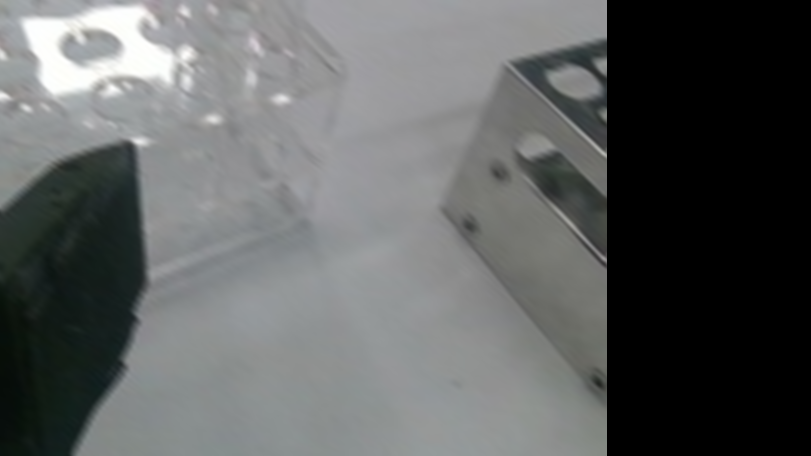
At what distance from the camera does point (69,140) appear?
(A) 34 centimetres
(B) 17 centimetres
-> B
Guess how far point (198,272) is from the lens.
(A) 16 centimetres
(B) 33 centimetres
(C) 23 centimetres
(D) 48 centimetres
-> C
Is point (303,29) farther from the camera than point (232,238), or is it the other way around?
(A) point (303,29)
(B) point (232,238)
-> B
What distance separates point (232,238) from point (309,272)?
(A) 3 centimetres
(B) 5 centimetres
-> A
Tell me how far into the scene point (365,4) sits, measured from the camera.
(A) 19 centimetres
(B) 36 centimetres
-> B
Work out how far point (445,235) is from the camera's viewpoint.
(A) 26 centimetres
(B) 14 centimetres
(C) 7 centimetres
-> A
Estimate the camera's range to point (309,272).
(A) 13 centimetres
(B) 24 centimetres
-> B
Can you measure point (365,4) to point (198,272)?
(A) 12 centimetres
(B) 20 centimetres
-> B
